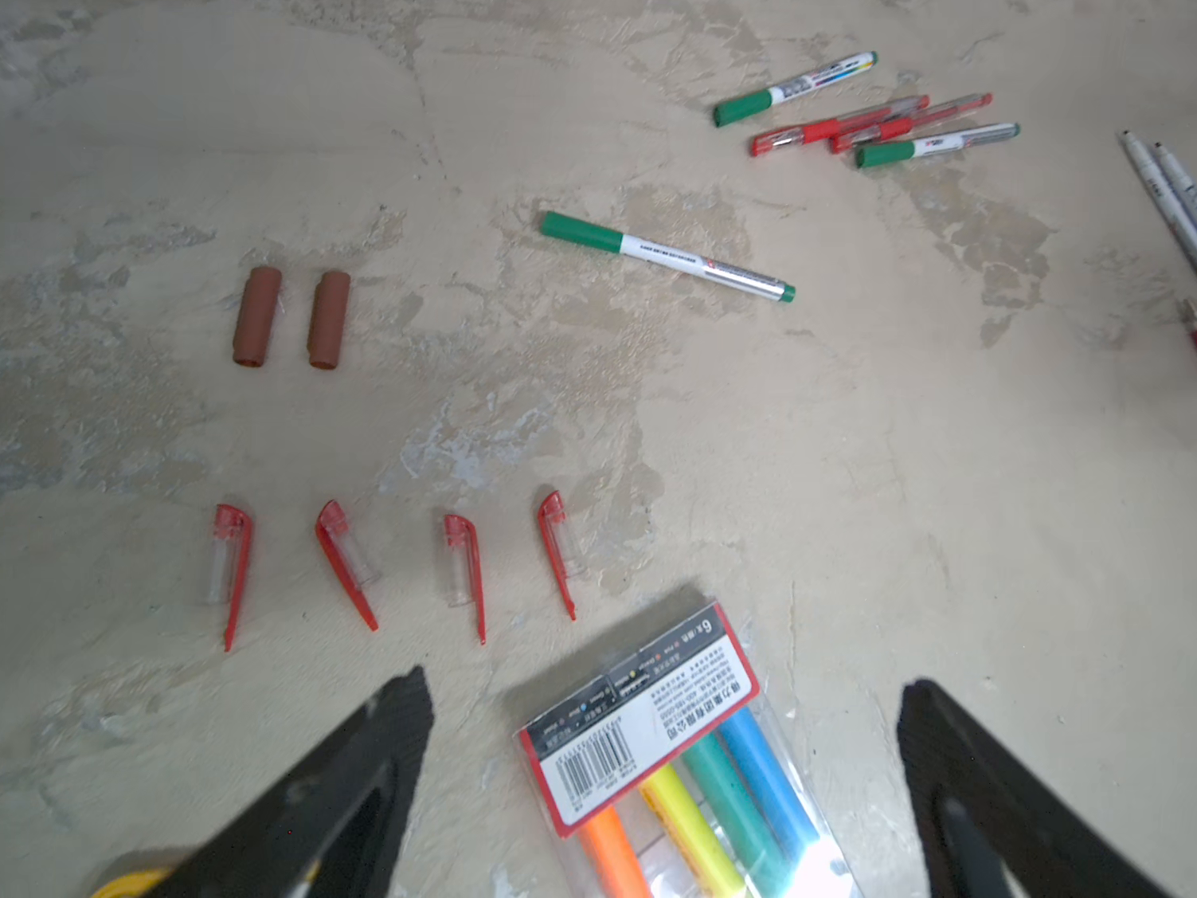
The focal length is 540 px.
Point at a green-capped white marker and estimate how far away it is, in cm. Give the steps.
Pixel: (568, 229)
Edge pixels: (543, 221), (794, 293)
Size in the image = √((794 − 543)² + (293 − 221)²) = 261 px
Physical size ≈ 14.0 cm
Depth = focal length × physical size / size in the image = 540 × 14.0 / 261 = 29.0 cm
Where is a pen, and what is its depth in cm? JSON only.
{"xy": [663, 790], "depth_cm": 20.8}
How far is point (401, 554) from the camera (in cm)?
22.8
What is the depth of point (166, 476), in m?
0.219
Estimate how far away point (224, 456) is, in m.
0.225
